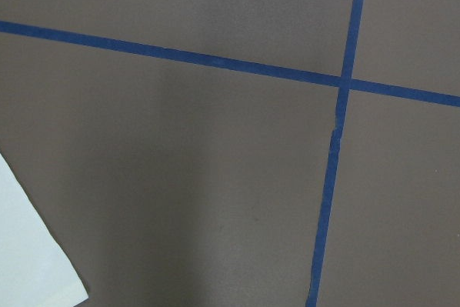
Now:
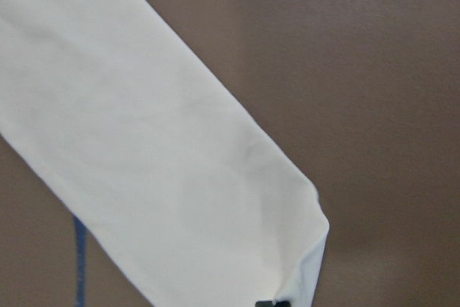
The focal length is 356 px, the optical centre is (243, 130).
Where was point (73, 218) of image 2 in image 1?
out of view
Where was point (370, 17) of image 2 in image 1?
[101, 122]
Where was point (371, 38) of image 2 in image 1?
[100, 136]
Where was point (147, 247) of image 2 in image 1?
out of view
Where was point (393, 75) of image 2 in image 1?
[108, 161]
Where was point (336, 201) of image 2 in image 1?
[61, 231]
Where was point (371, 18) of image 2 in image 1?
[102, 123]
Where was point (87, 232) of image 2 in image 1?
out of view
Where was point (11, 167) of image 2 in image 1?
out of view
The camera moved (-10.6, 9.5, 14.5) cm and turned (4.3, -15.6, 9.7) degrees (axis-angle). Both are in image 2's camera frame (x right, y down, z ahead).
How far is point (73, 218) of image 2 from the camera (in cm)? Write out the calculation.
Match in image 1: out of view, so can't triangulate
Estimated depth ≈ 23.6 cm
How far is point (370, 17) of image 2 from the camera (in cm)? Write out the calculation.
Match in image 1: (101, 122)
Lens distortion: small
Without the rotation = (101, 122) rotated by (-4.3, 15.6, -9.7) degrees = (207, 163)
Parallax in x = 207 − 370 = -163 px
Pixels from centre = 207 − 243 = -36 px
Depth = (focal length × move right − pixels from centre × move ahead) ÷ parallax = (356 × (-10.6) − (-36) × 14.5) ÷ (-163) = (-3773.6 − (-522)) ÷ (-163) = -3251.6 ÷ (-163) = 19.9 cm
